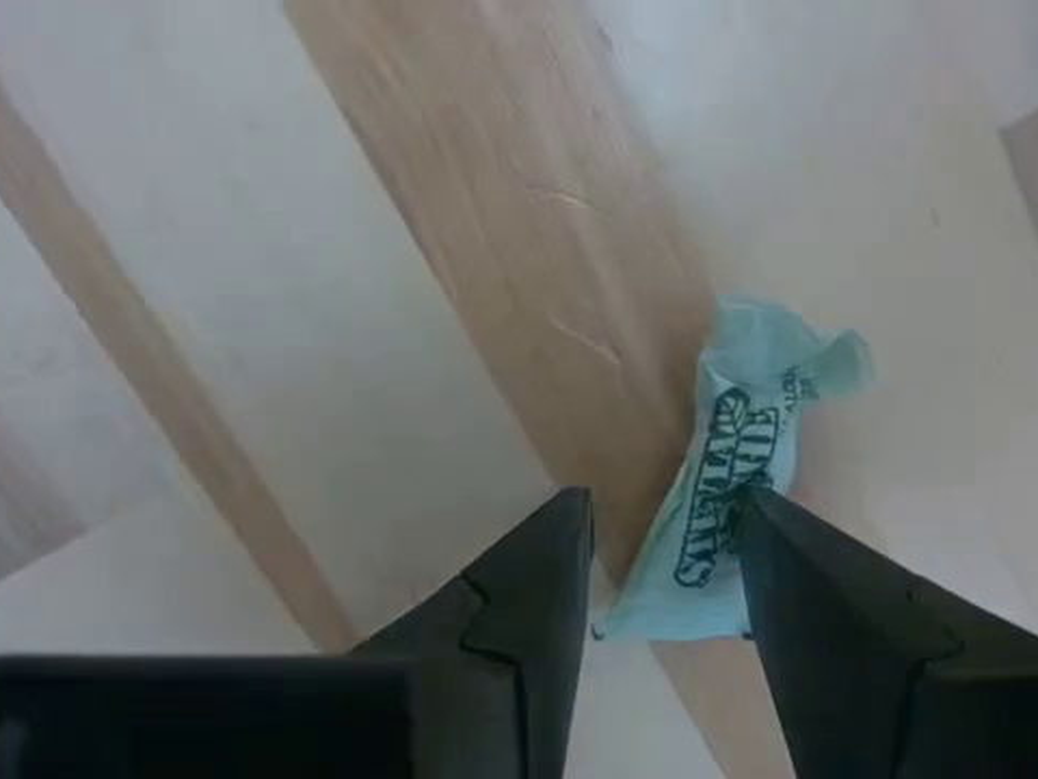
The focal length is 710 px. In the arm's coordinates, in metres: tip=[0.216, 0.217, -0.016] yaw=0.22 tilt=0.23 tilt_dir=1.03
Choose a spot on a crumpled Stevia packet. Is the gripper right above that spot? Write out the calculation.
Crumpled Stevia packet: at (736, 468)
Spot straight below the gripper: (665, 514)
Offset right in the image ≈ 0.009 m
Offset up in the image ≈ 0.008 m
Image right, in the arm's axes = (cos(yaw), sin(yaw)) = (cos(0.22), sin(0.22)) = (0.976, 0.218)
Image up, in the arm's axes = (-sin(yaw), cos(yaw)) = (-0.218, 0.976)
Move = offset right × image right + offset up × image up = 0.009 × (0.976, 0.218) + 0.008 × (-0.218, 0.976) = (0.007, 0.010) m
Goal = tip + move = (0.216, 0.217) + (0.007, 0.010) = (0.223, 0.227) m
Distance to move = √(0.007² + 0.010²) = 0.012 m
Lined up (within 0.02 m)? 0.012 < 0.02, so yes
